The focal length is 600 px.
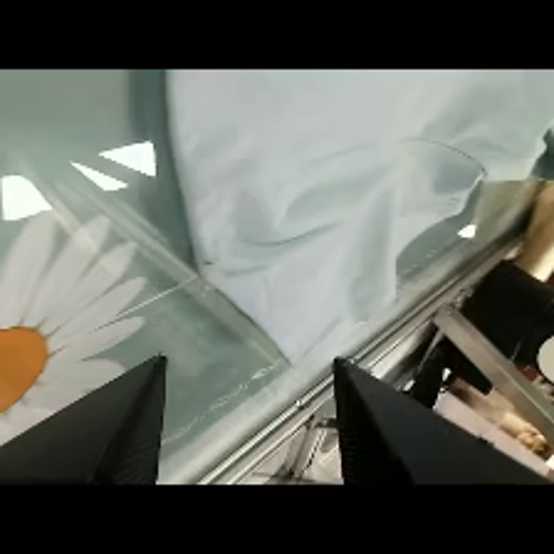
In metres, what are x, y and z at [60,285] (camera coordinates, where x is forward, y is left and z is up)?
(0.200, 0.066, 0.000)

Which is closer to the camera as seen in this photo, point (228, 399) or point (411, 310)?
point (228, 399)

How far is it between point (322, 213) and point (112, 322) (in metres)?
0.13

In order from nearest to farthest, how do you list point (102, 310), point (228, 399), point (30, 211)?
point (30, 211)
point (102, 310)
point (228, 399)

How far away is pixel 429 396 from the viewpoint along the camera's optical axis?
0.67m

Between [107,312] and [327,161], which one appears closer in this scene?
[107,312]

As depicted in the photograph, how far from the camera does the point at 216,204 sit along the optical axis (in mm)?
241

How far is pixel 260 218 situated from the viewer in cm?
27.2

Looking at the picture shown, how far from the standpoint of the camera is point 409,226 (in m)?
0.41

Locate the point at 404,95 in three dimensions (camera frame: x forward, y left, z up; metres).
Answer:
(0.303, -0.075, 0.098)

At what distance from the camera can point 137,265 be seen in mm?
225

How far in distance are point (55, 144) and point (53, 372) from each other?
3.50 inches

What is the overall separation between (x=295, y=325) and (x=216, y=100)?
18.6cm

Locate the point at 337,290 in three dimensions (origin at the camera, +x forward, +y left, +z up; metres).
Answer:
(0.387, -0.052, -0.003)

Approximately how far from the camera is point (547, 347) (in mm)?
601

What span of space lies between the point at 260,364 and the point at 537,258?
1.595 ft

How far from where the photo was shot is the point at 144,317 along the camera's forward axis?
24.5 cm

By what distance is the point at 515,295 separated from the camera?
2.061 feet

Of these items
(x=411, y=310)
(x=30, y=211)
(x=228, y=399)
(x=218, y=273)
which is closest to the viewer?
(x=30, y=211)

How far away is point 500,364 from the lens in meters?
0.54

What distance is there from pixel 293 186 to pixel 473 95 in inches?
6.36

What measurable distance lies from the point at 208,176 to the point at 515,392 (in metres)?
0.41

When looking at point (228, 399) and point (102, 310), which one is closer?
point (102, 310)
